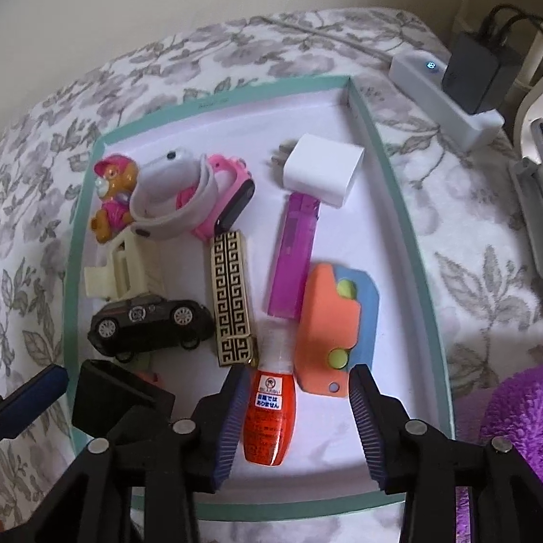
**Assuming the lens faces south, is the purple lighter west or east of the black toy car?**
west

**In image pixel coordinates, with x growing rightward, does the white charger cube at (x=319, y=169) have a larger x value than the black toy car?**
yes

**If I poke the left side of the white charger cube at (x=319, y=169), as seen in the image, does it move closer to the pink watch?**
no

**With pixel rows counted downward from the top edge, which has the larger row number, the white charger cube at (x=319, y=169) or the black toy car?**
the black toy car

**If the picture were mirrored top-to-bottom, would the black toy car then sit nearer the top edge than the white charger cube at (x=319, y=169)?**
yes

